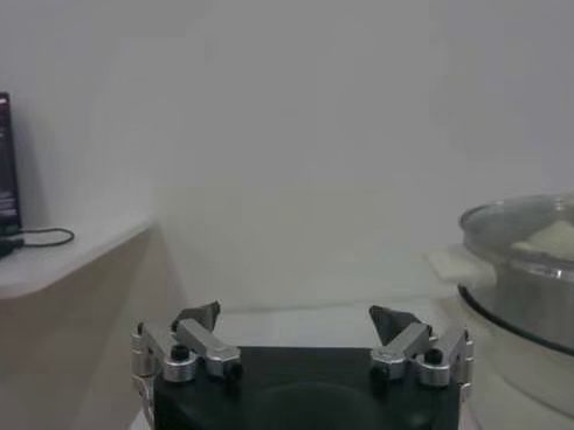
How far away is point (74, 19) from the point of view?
0.685 metres

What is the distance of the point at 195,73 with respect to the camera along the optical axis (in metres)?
0.688

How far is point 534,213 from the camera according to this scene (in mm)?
473

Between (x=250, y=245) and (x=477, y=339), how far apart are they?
451 mm

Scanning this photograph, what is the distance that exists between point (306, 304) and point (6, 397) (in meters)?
0.717

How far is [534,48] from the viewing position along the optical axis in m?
0.633

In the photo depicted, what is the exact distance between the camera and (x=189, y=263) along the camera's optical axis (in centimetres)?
75.3

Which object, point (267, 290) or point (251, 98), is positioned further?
point (267, 290)

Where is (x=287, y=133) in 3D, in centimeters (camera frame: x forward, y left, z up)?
(69.6, 0.0, 14.6)

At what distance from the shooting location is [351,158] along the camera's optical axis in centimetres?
69.6

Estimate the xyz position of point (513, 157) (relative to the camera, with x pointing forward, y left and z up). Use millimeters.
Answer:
(670, -395, 100)

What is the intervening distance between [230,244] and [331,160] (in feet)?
0.813

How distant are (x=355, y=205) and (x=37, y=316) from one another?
70.2 cm

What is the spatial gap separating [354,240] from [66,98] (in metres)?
0.604

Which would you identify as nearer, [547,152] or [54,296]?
[547,152]

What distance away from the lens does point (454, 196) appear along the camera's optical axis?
2.275 feet

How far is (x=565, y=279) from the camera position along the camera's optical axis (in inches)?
11.22

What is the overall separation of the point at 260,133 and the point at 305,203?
0.153 meters

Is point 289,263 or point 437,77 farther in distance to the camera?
point 289,263

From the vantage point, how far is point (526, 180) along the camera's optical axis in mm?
676

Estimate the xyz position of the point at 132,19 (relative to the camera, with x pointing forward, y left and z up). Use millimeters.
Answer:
(679, 276, 349)

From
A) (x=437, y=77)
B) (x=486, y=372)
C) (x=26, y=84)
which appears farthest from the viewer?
(x=26, y=84)

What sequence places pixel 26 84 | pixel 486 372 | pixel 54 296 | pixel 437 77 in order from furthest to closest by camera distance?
pixel 54 296, pixel 26 84, pixel 437 77, pixel 486 372
